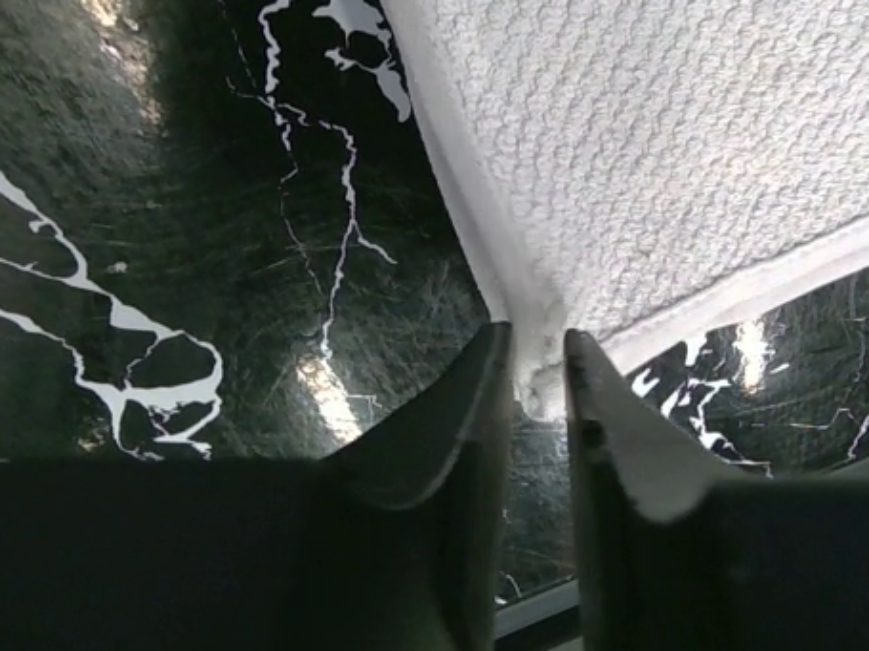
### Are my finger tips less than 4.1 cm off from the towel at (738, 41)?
Nope

